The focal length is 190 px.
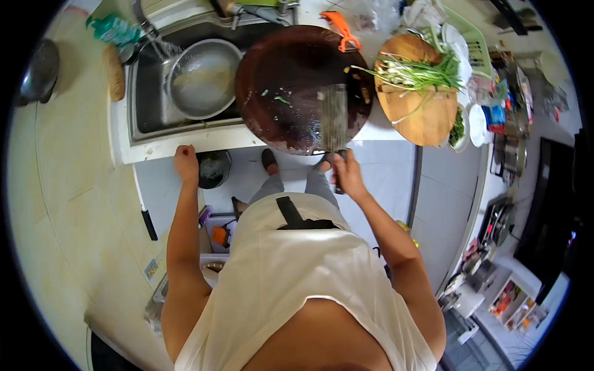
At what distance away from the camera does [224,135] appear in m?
0.518

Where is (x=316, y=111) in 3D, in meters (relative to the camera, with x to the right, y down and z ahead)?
(0.050, -0.171, 0.488)

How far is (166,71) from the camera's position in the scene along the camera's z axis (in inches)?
22.76

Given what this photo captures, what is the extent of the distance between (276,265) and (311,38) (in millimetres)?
556

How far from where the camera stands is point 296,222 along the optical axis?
0.384m

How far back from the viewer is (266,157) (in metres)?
1.290

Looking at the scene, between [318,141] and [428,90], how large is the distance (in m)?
0.340

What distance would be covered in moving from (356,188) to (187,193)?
412 mm

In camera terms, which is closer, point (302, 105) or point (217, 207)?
point (302, 105)

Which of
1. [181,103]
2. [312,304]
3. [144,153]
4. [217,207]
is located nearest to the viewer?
[312,304]

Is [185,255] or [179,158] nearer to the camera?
[185,255]

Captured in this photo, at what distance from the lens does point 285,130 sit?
495 mm

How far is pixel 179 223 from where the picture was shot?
1.243 ft

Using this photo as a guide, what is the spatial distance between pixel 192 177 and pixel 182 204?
2.98 inches

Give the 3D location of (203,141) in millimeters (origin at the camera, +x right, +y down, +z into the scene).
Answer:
(-280, -102, 513)

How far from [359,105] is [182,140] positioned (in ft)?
1.794

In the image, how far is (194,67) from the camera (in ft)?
1.777

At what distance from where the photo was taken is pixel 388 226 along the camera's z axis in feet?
1.308

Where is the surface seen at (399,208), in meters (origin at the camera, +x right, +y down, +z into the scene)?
(0.940, 0.303, 1.555)

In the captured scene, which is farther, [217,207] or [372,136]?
[217,207]

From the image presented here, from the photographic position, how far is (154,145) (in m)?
0.506

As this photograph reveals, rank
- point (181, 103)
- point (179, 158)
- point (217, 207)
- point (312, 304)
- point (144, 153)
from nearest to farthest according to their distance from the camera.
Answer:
1. point (312, 304)
2. point (179, 158)
3. point (144, 153)
4. point (181, 103)
5. point (217, 207)

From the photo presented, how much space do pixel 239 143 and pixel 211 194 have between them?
0.974m
